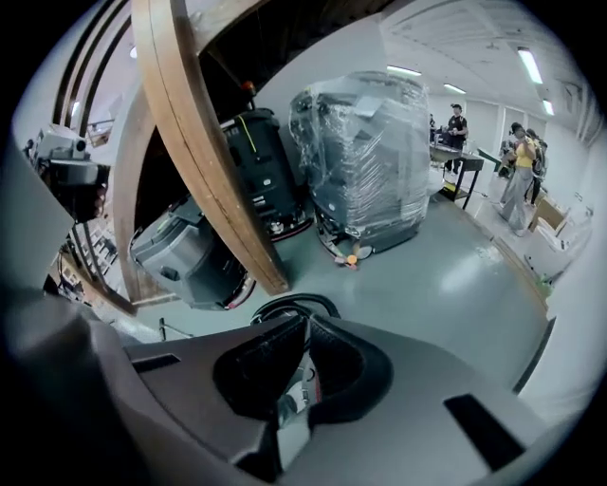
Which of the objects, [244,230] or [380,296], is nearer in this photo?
[244,230]

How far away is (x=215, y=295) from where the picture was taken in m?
0.81

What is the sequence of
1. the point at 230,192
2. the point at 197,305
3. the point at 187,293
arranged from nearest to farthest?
the point at 230,192, the point at 187,293, the point at 197,305

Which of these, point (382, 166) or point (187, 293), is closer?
point (382, 166)

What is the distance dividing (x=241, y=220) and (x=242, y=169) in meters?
0.61

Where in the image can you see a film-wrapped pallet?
[365, 158]

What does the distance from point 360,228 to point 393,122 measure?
56.5cm

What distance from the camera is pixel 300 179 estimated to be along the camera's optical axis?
182.5 centimetres

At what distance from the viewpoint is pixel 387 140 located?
0.51 metres

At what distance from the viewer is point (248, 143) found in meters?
0.80

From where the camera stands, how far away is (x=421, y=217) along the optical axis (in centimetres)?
93.9

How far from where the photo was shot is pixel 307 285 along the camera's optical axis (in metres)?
0.99

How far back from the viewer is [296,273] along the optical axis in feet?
3.49

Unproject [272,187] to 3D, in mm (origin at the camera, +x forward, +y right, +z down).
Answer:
(1052, -272, -439)

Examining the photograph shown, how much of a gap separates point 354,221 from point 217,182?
689 mm

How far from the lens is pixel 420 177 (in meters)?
0.67

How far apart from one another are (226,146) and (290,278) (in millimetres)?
889

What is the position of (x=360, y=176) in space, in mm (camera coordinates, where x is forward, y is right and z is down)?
(610, 246, -317)
